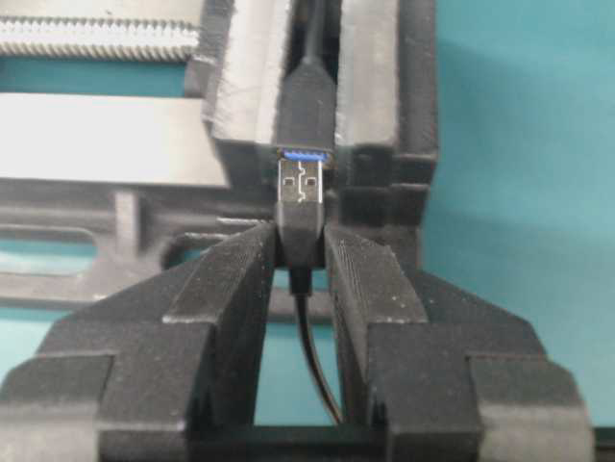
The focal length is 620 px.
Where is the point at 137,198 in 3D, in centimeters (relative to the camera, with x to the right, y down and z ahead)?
(-5.5, -1.3, 20.5)

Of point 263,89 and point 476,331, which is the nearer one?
point 476,331

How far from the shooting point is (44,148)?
0.667ft

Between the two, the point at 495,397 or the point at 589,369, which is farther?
the point at 589,369

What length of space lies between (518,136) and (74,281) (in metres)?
0.170

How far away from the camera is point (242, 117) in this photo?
176 millimetres

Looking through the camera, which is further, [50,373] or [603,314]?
[603,314]

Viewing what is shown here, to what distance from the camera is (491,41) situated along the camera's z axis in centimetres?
26.3

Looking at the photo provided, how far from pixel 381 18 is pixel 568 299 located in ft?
0.353

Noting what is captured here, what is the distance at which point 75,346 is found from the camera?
8.3 centimetres

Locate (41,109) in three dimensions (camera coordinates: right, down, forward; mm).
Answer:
(-88, -43, 210)

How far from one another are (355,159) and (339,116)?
1.3 cm

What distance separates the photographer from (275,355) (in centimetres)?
19.8

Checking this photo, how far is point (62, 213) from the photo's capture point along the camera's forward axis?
0.704ft

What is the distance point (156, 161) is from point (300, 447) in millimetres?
144

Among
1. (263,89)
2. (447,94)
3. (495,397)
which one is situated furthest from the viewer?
(447,94)

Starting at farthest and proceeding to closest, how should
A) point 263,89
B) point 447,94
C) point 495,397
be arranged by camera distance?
1. point 447,94
2. point 263,89
3. point 495,397

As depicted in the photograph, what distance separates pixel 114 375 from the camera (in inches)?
3.02

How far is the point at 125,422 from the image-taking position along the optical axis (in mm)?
69

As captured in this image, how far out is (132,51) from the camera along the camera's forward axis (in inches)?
8.03

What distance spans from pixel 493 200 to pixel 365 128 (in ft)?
0.247

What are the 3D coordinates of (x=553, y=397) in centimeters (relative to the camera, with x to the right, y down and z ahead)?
(2.9, 1.9, 7.4)

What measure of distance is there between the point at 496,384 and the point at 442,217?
0.495ft
